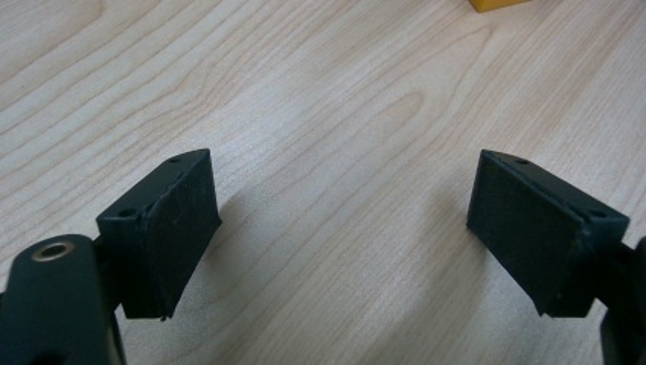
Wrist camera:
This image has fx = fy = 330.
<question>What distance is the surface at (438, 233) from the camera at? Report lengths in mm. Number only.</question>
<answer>100</answer>
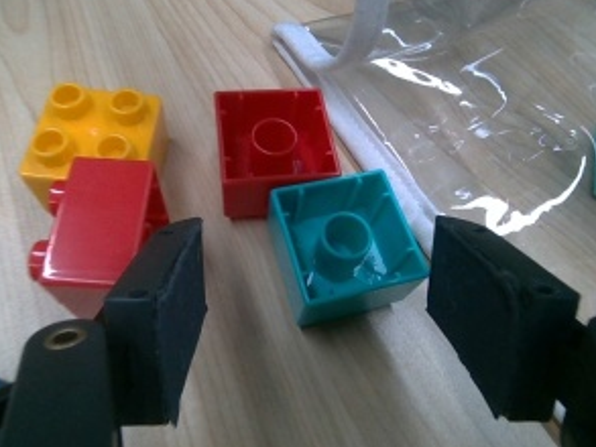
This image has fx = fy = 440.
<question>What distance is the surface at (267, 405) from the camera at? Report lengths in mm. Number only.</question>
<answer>110</answer>
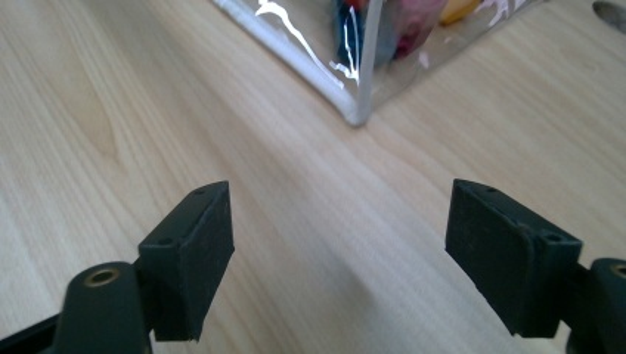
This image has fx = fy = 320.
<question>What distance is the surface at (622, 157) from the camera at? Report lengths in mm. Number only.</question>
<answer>194</answer>
